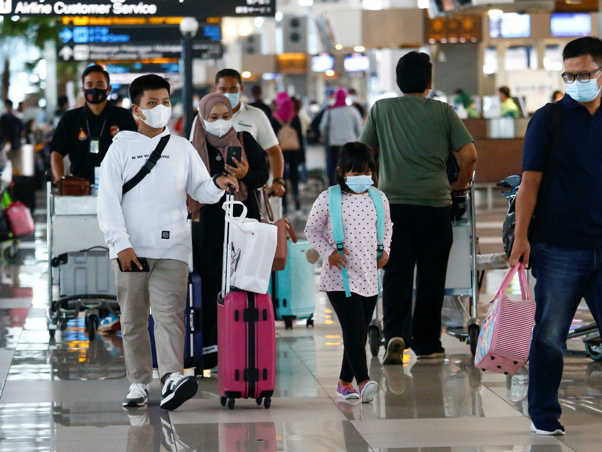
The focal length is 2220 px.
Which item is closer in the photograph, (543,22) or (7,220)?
(7,220)

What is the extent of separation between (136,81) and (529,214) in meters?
2.57

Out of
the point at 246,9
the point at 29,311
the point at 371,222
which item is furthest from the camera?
the point at 246,9

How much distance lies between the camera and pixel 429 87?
13915 millimetres

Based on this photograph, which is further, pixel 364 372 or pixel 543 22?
pixel 543 22

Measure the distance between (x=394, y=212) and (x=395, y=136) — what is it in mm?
475

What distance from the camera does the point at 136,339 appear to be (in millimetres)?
11587

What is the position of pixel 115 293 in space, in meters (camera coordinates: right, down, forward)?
(-1.35, 0.49, 16.15)

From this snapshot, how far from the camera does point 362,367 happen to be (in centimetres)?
1176

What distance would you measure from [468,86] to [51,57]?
12.2 meters

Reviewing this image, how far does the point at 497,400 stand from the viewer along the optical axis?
475 inches

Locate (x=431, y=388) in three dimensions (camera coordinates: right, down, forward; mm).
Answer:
(746, 928, 12626)

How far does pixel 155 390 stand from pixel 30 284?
10407mm

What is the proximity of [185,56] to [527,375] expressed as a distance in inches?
600

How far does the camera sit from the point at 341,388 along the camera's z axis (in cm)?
1212

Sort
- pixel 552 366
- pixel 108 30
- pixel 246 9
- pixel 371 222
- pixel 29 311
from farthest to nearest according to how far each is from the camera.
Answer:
pixel 108 30, pixel 246 9, pixel 29 311, pixel 371 222, pixel 552 366

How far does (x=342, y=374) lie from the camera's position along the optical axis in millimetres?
12139

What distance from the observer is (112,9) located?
23.4m

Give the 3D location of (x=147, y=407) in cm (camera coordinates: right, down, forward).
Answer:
(-82, 97, 1181)

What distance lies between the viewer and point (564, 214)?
991cm

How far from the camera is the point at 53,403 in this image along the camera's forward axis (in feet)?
39.3

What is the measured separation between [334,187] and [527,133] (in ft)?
7.18

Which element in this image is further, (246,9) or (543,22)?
(543,22)
